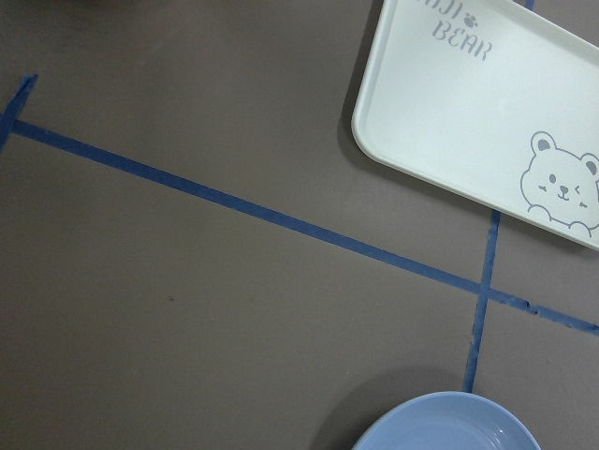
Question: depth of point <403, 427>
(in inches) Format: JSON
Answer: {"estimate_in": 13.0}

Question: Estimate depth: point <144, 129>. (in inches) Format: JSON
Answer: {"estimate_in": 13.0}

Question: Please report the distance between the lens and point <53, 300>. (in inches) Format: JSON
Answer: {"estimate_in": 11.5}

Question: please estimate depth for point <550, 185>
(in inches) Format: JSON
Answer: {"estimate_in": 16.7}

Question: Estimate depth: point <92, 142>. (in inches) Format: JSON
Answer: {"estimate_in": 12.5}

